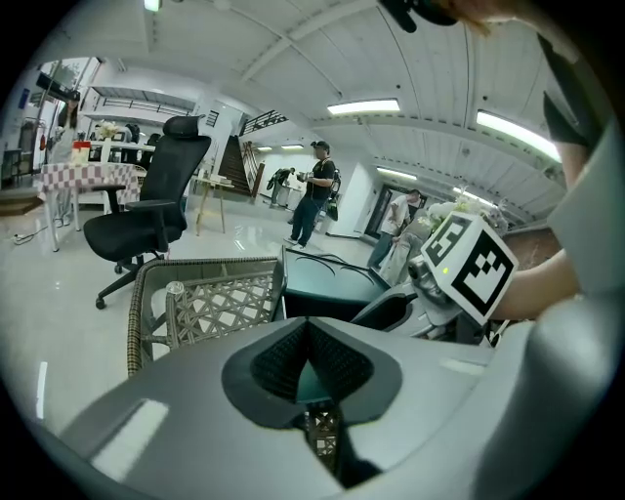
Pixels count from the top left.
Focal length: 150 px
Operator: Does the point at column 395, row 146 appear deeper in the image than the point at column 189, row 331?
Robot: Yes.
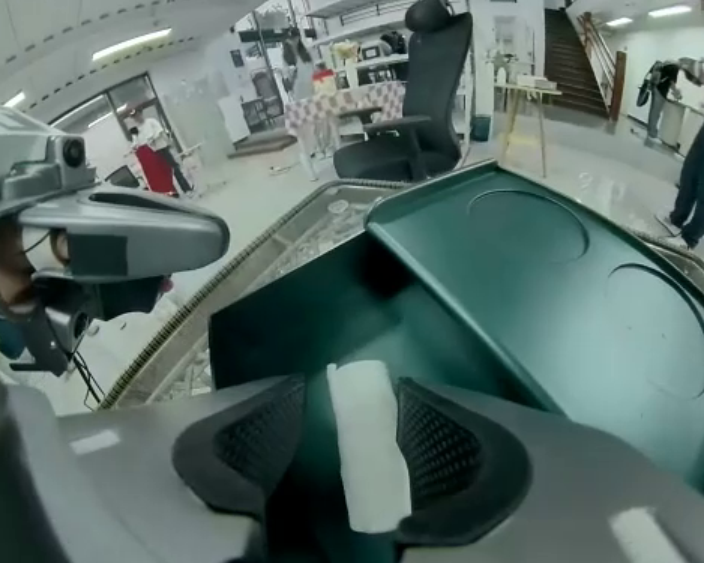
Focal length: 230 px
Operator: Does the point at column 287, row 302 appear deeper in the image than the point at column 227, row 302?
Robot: No.
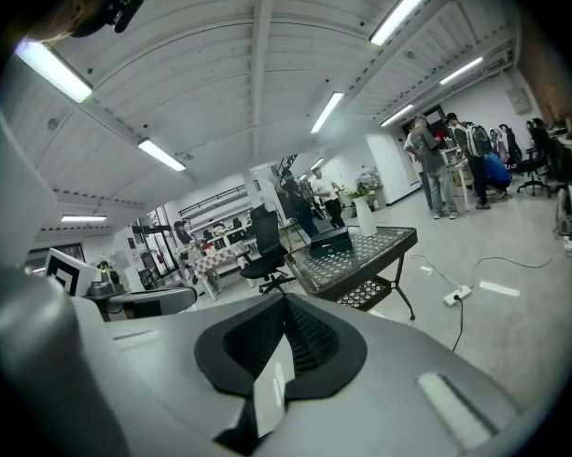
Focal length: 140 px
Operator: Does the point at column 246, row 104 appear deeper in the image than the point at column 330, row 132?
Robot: No.
